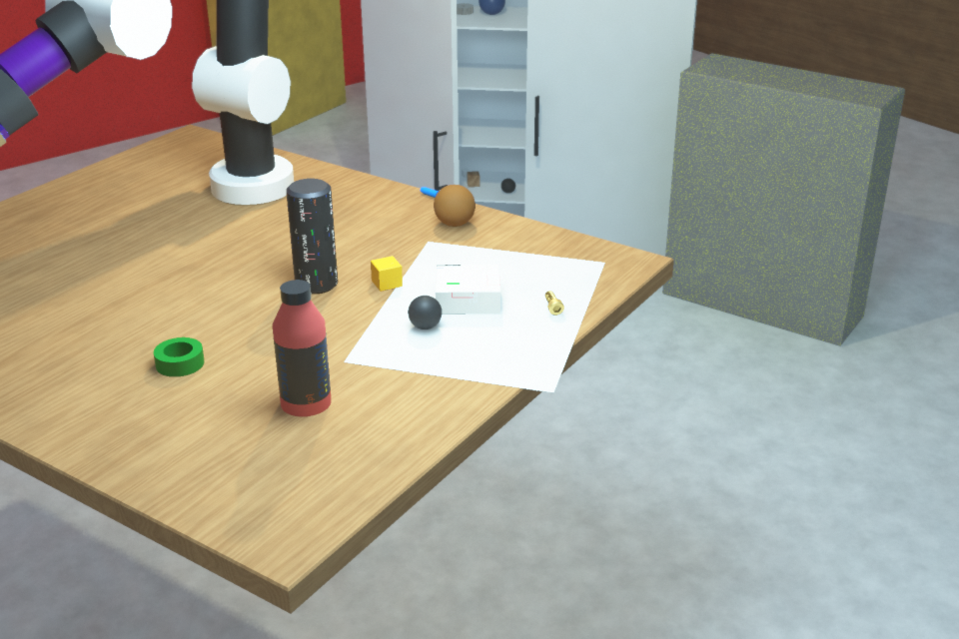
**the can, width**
Around 0.05 m

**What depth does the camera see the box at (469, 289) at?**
Around 1.39 m

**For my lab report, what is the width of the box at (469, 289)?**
Around 0.08 m

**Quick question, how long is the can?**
Around 0.14 m

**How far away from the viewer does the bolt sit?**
Around 1.39 m

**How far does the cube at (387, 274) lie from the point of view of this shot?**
Around 1.44 m

